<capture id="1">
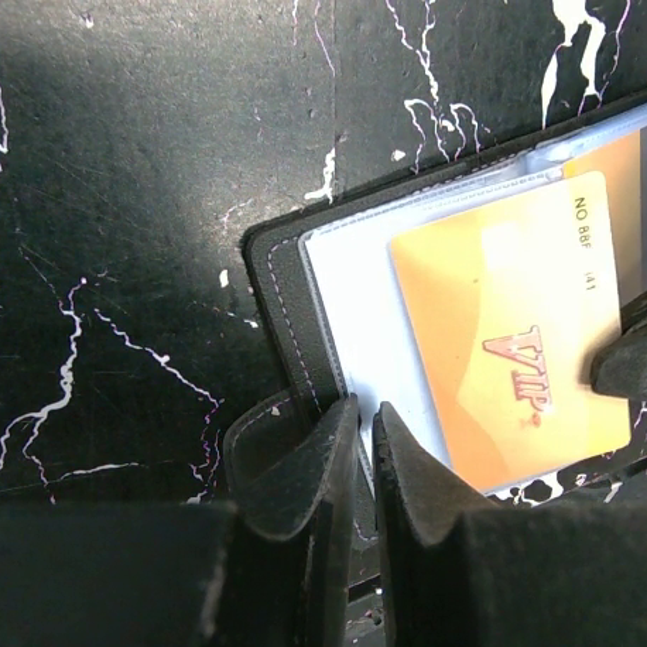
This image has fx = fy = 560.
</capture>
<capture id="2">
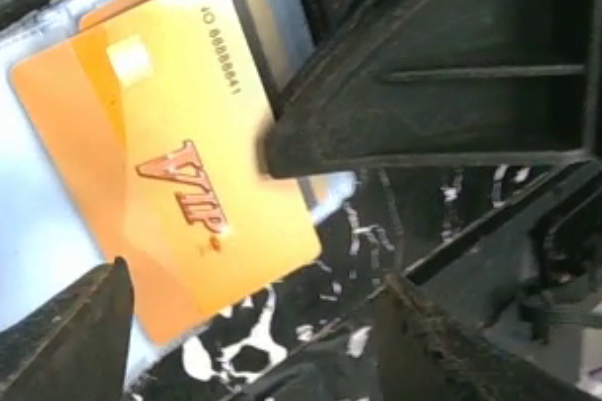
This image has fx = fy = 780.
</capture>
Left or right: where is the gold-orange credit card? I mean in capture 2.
left
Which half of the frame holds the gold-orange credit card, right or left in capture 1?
right
